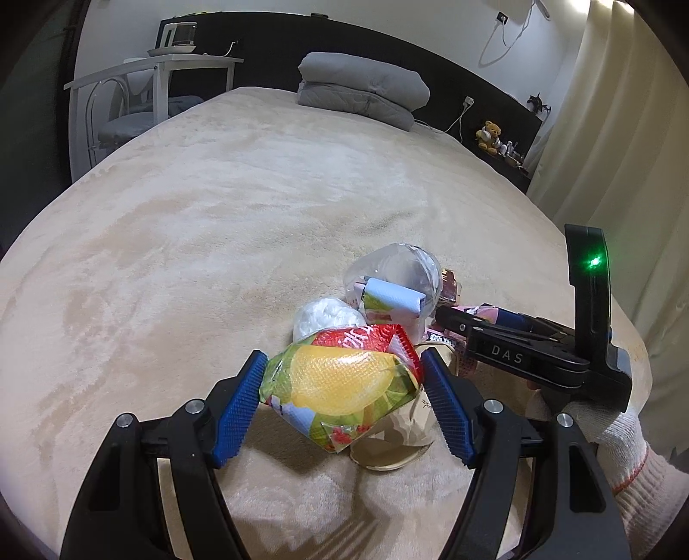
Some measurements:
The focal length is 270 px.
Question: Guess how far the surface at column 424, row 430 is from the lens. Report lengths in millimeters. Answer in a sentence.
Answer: The range from the camera to the surface at column 424, row 430 is 126 mm.

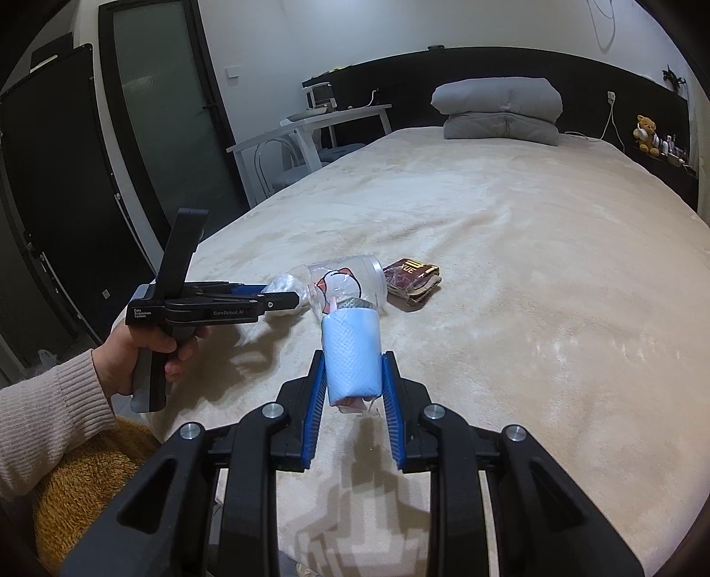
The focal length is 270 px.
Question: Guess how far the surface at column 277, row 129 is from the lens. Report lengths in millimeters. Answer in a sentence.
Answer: The range from the camera to the surface at column 277, row 129 is 1047 mm.

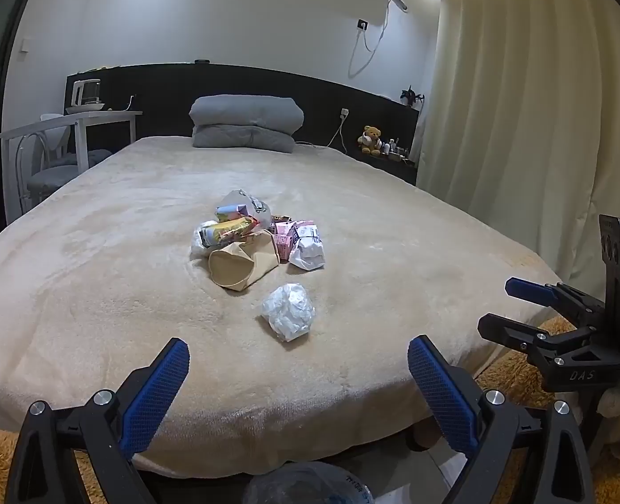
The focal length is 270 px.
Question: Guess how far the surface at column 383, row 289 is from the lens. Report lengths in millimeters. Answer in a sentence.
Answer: The range from the camera to the surface at column 383, row 289 is 375 mm.

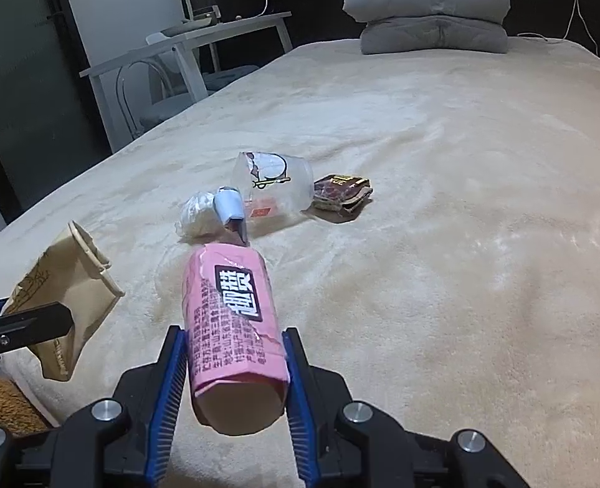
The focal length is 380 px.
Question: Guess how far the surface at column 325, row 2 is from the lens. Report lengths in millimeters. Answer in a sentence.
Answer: The range from the camera to the surface at column 325, row 2 is 1736 mm.

